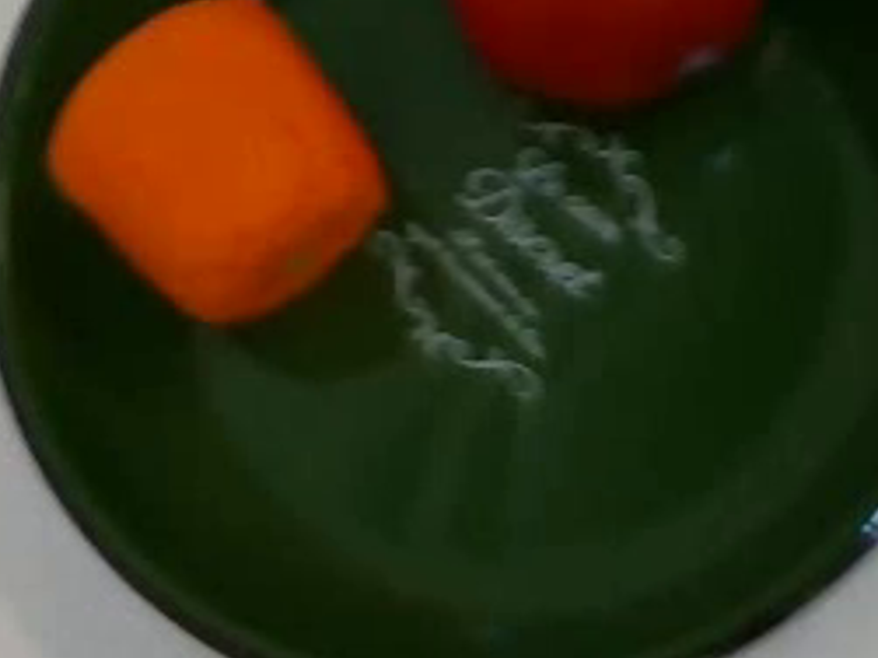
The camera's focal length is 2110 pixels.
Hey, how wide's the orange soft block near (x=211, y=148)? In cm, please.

about 6.3 cm

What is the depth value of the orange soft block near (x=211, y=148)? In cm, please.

about 42.8 cm

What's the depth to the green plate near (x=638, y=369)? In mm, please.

about 462 mm

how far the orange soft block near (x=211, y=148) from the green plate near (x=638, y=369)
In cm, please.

about 10.2 cm

